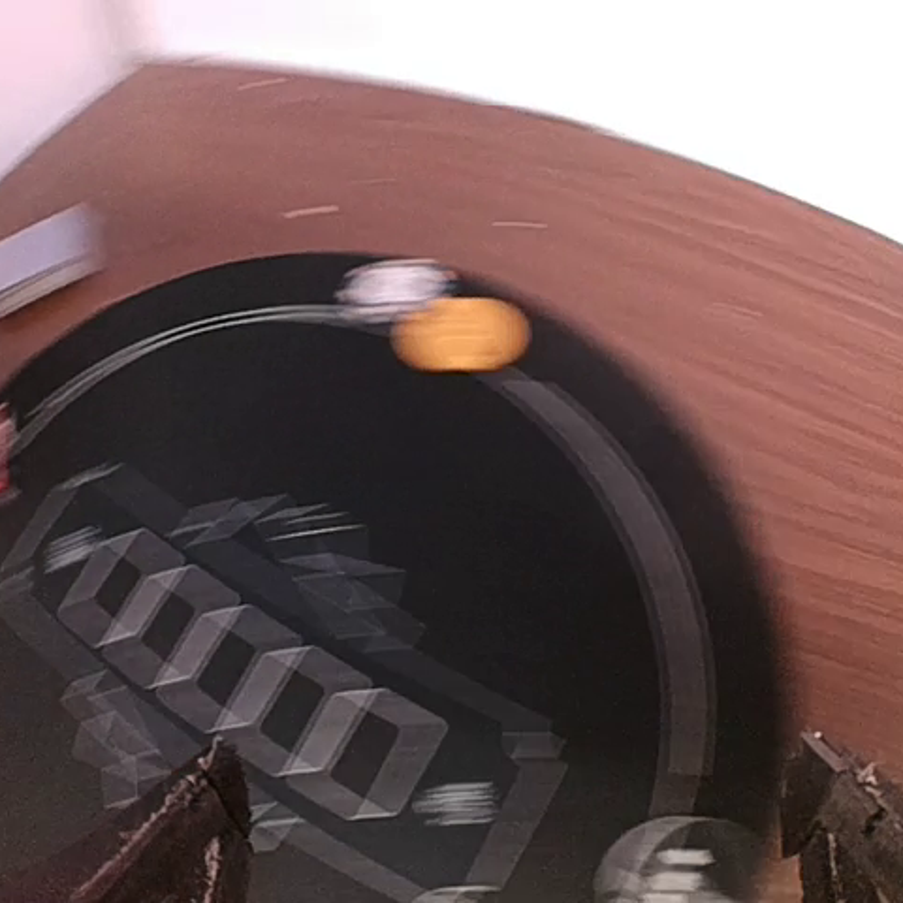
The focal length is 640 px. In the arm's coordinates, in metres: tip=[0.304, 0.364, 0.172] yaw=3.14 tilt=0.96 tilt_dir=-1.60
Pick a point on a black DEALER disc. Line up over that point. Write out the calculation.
Black DEALER disc: pixel (458, 601)
Where the gripper would land: (510, 793)
Offset right in the image ~ -0.022 m
Offset up in the image ~ 0.082 m
Image right, in the arm's axes = (cos(yaw), sin(yaw)) = (cos(3.14), sin(3.14)) = (-1.000, 0.002)
Image up, in the arm's axes = (-sin(yaw), cos(yaw)) = (-0.002, -1.000)
Move = offset right * image right + offset up * image up = -0.022 * (-1.000, 0.002) + 0.082 * (-0.002, -1.000) = (0.022, -0.082) m
Goal = tip + move = (0.304, 0.364) + (0.022, -0.082) = (0.326, 0.282) m
Length of the move = sqrt(0.022**2 + (-0.082)**2) = 0.085 m
Already lined up (within 0.02 m)? 0.085 >= 0.02, so no
